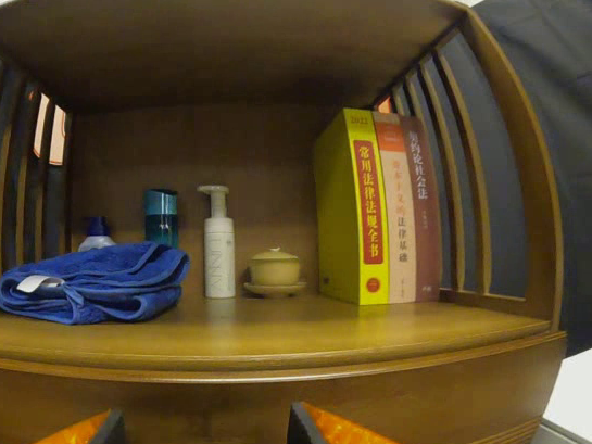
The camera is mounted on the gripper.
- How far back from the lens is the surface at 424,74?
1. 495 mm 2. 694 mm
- 1. 495 mm
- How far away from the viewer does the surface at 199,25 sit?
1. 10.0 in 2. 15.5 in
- 2. 15.5 in
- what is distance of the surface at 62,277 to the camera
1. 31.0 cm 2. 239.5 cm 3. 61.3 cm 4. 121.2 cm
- 1. 31.0 cm
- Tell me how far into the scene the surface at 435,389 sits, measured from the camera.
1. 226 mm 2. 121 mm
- 1. 226 mm
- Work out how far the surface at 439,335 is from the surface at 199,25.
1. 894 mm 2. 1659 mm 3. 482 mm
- 3. 482 mm
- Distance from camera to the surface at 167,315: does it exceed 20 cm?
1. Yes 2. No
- 1. Yes
